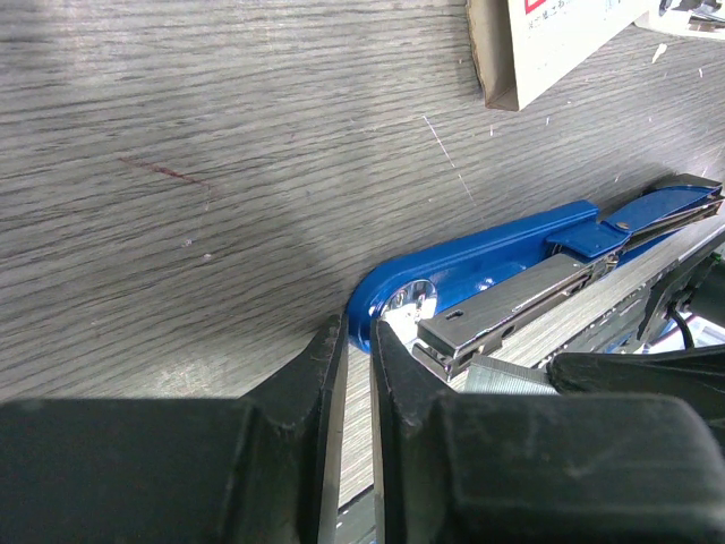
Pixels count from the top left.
Please tell me the depth of the point at x=560, y=330 as seen from the camera.
It's roughly 0.301 m from the lens.

Please tell me the depth of the point at x=569, y=136 as seen from the camera.
It's roughly 0.188 m from the lens.

Please tell me the depth of the point at x=206, y=159 as seen from the camera.
It's roughly 0.097 m from the lens.

Please tell me the depth of the point at x=665, y=112 as seen from the camera.
It's roughly 0.239 m from the lens.

Please tell me the depth of the point at x=346, y=472 as seen from the camera.
It's roughly 0.206 m from the lens.

Please tell me the depth of the point at x=385, y=271 as seen from the camera.
It's roughly 0.149 m from the lens.

